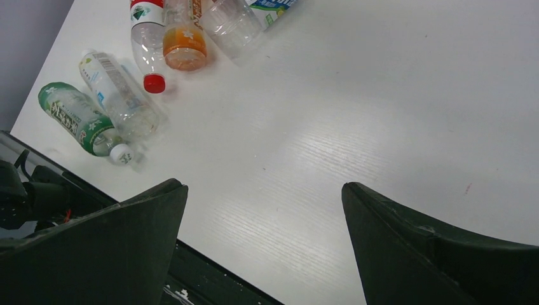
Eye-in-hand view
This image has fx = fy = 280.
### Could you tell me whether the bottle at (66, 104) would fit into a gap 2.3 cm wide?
nope

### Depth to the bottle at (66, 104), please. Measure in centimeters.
roughly 45.2 cm

